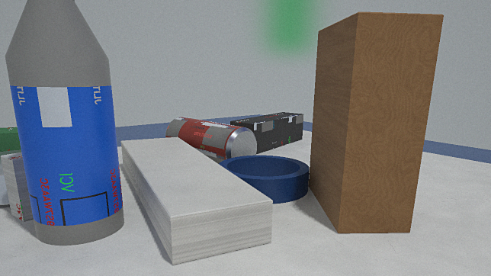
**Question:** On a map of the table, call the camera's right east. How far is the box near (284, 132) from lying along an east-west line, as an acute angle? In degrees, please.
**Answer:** 54°

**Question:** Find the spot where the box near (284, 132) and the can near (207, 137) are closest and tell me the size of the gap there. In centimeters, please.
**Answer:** 3.3 cm

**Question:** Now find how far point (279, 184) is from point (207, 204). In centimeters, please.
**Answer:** 10.6 cm

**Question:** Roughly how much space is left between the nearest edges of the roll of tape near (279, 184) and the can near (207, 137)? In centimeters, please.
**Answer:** 1.3 cm

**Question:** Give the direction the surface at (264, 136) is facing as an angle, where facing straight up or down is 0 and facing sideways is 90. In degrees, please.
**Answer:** 90°

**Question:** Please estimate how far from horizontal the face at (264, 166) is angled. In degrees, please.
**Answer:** 90°

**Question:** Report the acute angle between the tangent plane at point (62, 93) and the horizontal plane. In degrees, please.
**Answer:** 90°

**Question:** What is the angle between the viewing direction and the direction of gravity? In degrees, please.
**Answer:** 79°

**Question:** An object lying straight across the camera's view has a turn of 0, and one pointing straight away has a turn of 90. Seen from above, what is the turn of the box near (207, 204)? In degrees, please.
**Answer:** 65°

